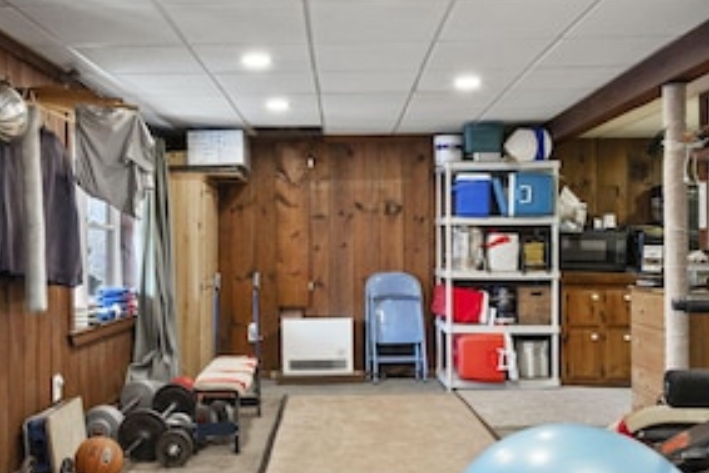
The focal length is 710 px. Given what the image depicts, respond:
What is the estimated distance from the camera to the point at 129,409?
15.2ft

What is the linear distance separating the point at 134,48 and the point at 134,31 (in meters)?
0.32

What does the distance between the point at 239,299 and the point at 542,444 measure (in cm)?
543

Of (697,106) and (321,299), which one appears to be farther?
(321,299)

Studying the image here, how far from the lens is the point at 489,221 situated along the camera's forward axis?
639cm

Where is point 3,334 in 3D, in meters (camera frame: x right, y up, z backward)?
(-1.73, -0.48, -3.43)

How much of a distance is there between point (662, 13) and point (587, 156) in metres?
3.80

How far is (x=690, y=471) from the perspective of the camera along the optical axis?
67.6 inches

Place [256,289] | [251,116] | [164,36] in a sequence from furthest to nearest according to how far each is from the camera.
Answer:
[256,289]
[251,116]
[164,36]

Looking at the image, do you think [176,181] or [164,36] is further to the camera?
[176,181]

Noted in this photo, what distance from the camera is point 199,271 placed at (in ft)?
20.2

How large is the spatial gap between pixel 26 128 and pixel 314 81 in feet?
6.28

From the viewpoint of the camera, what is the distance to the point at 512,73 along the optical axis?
4530 millimetres

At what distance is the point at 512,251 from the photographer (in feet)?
21.1

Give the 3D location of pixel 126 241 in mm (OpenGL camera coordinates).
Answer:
(-1843, -40, -5659)

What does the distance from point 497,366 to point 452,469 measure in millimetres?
2381

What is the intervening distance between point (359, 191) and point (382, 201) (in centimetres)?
24

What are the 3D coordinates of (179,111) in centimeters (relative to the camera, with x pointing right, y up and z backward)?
(-138, 98, -551)

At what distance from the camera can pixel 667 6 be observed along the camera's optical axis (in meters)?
3.21

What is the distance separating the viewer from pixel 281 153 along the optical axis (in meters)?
7.01

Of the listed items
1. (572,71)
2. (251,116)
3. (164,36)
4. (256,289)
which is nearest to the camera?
(164,36)

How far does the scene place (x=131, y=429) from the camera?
413 centimetres

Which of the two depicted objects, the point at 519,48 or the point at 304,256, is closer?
the point at 519,48
